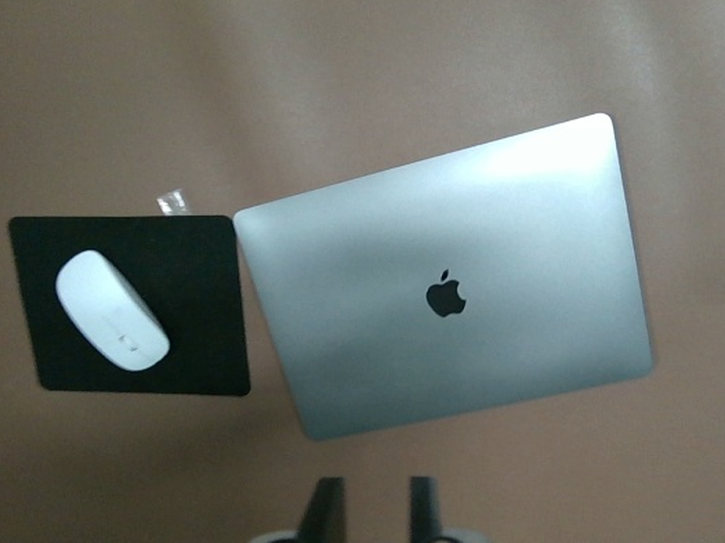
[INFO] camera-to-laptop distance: 42.8 centimeters.
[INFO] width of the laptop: 20.9 centimeters.
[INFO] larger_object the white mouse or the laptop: The laptop.
